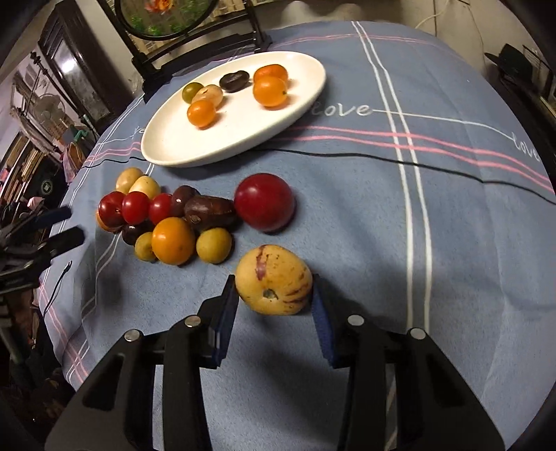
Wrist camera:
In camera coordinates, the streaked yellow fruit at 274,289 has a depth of 9.8 centimetres.
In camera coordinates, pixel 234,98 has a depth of 25.9 centimetres.
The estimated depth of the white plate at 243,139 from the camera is 16.3 centimetres.
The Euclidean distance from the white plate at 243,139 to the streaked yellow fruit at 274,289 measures 12.2 centimetres.
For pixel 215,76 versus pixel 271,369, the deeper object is pixel 215,76.
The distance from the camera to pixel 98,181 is 30.1 centimetres.
